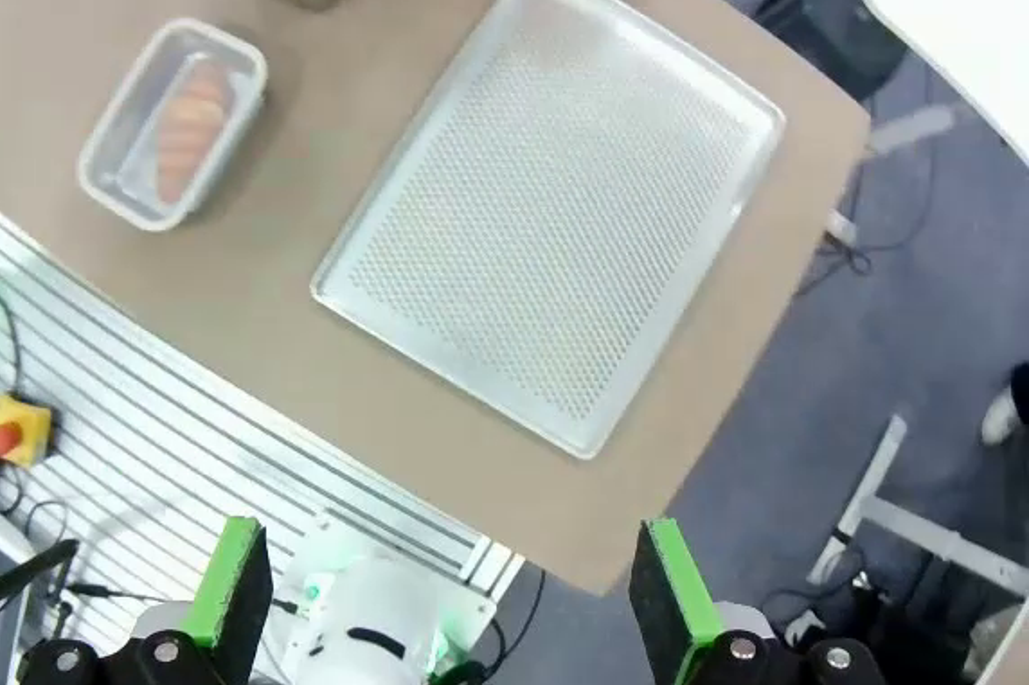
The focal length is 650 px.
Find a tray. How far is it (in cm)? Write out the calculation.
Pixel: (531, 241)
Opposite edges: (415, 118), (695, 290)
Apparent span = sqrt((695 - 415)^2 + (290 - 118)^2) = 329 px
Physical span ≈ 31.0 cm
Distance from the camera = focal length * physical span / apparent span = 650 * 31.0 / 329 = 61.2 cm
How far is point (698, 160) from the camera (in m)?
0.589
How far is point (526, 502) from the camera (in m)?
0.605
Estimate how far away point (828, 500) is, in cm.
148.1
